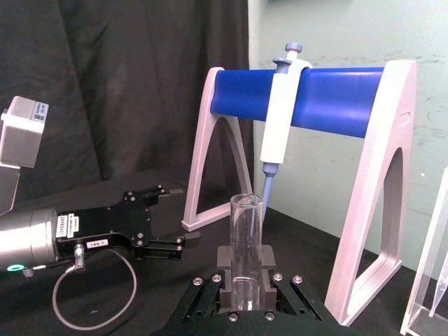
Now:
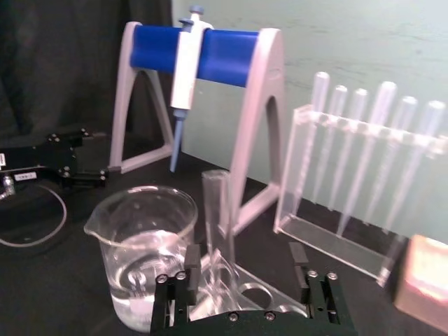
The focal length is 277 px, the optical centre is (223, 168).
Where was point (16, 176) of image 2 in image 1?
[88, 244]
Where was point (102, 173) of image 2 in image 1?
[178, 242]
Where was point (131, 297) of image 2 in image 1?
out of view
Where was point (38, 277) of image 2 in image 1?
out of view
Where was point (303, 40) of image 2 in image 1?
hidden
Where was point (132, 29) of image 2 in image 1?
[214, 74]
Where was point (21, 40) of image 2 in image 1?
[110, 93]
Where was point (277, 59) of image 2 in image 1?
[409, 100]
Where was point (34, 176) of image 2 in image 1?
[106, 243]
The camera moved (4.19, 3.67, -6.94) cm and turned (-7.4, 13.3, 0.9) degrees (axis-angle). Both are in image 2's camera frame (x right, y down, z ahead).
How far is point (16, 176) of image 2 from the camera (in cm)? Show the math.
Same point in image 1: (88, 244)
Lens distortion: small
With the camera's turn undone = (88, 244) rotated by (7.4, -13.3, -0.9) degrees = (4, 218)
Disparity in y = 218 - 176 = 42 px
Pixels from centre = 218 - 168 = 50 px
Depth = (focal length * move down - pixels from centre * move ahead) / disparity = (277 * 3.67 - 50 * (-6.94)) / 42 = (1016.59 - (-347)) / 42 = 1363.59 / 42 = 32.5 cm
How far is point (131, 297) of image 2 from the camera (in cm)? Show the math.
Same point in image 1: out of view, so can't triangulate
Depth: about 24.7 cm
